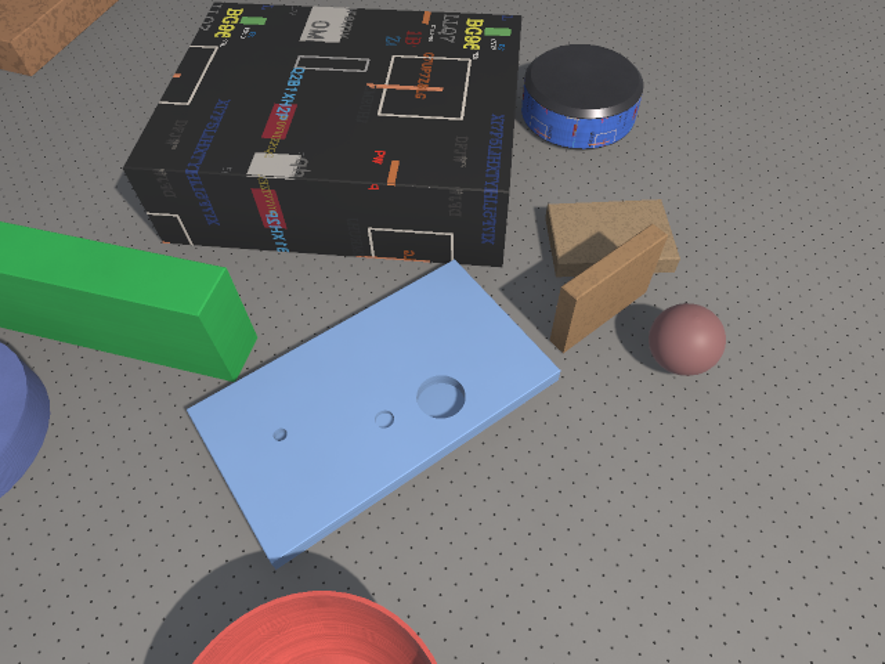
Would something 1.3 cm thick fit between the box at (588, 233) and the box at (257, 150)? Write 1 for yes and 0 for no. 1
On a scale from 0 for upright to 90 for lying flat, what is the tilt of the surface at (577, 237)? 90°.
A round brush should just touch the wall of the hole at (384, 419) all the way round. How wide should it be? 1.0 cm.
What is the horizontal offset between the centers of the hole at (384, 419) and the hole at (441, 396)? 3.3 cm.
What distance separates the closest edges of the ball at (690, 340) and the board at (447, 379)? 5.1 cm.
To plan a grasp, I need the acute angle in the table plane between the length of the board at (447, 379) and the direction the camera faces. 56°.
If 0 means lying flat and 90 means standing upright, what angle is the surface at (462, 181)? 2°.
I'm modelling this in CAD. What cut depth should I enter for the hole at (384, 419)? 0.3 cm.
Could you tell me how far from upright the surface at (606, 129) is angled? 0°.
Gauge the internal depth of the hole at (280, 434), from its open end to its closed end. 0.5 cm.
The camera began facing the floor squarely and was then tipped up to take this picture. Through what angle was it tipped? 34°.
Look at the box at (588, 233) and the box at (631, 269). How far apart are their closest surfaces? 0.6 cm.
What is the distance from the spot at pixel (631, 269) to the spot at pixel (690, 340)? 5.0 cm.
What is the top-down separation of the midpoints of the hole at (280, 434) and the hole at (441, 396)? 8.7 cm.
